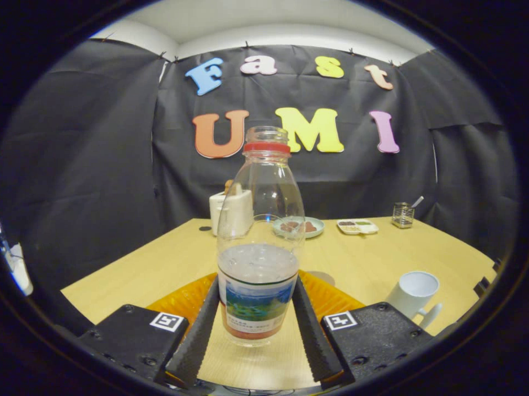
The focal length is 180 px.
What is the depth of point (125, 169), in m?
0.724
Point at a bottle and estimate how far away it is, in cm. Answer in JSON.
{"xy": [260, 220], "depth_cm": 9.9}
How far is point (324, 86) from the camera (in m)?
0.766
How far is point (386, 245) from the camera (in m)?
0.436
